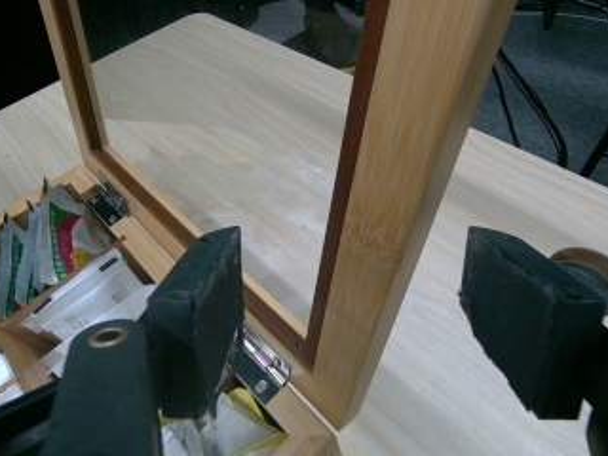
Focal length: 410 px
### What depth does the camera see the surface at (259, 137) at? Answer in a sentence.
The camera is separated from the surface at (259, 137) by 141 mm.

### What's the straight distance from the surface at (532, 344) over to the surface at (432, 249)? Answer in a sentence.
The surface at (532, 344) and the surface at (432, 249) sit about 218 mm from each other.

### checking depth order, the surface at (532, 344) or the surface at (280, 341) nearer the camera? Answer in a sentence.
Measured from the camera, the closer of the surface at (532, 344) and the surface at (280, 341) is the surface at (532, 344).

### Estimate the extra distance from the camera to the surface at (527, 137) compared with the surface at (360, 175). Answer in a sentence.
The camera's distance to the surface at (527, 137) is greater than its distance to the surface at (360, 175) by 1118 mm.

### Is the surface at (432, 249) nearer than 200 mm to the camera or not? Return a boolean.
False

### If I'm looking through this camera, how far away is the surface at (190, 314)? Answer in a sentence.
The estimated depth of the surface at (190, 314) from the camera is 68 mm.

